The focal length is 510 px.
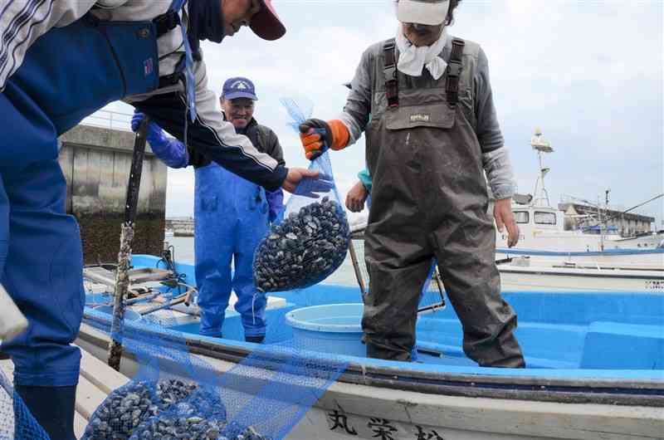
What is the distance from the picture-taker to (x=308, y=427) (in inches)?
78.2

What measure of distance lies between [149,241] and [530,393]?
10201 millimetres

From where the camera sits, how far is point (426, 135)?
2.10 m

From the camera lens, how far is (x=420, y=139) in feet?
6.89

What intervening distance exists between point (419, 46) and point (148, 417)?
5.51ft

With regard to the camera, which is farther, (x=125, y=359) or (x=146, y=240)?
(x=146, y=240)

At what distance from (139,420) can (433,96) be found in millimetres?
1600

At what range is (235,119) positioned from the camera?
10.7 ft

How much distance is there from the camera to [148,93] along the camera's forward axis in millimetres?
1663

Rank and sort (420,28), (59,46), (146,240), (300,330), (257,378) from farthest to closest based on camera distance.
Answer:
1. (146,240)
2. (300,330)
3. (420,28)
4. (257,378)
5. (59,46)

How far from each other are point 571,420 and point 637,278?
5378 mm

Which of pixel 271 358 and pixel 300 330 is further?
pixel 300 330

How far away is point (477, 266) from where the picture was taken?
2094mm

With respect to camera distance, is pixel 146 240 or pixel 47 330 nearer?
pixel 47 330

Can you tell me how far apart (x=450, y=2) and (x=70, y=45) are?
1.50 metres

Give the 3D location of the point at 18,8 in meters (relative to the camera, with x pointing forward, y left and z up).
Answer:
(0.98, 0.60, 0.40)

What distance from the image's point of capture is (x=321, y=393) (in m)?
1.72

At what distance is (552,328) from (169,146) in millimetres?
2779

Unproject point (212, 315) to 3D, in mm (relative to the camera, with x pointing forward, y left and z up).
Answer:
(3104, 722, -581)

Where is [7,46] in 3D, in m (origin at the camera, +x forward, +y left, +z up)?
(0.97, 0.62, 0.33)

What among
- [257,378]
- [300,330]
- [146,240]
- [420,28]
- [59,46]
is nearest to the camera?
[59,46]

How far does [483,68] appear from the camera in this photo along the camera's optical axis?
219 centimetres

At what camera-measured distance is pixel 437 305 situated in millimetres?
3131
